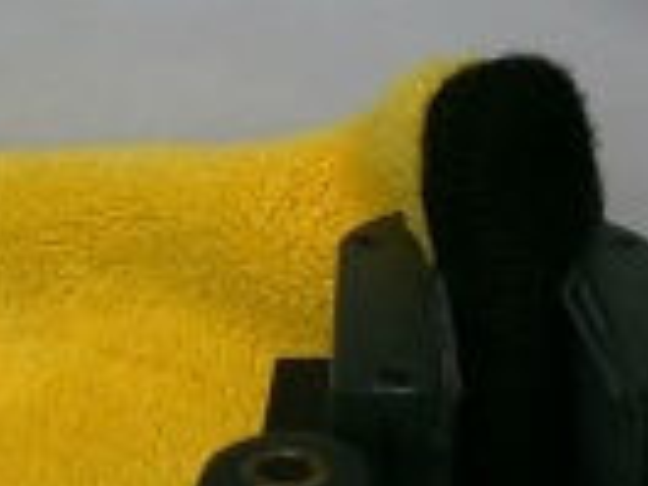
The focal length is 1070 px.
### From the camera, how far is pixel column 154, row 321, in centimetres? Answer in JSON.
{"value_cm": 13.2}

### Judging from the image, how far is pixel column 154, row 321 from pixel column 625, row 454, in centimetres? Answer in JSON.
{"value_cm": 7.3}

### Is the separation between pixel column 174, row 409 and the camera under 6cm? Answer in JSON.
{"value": false}

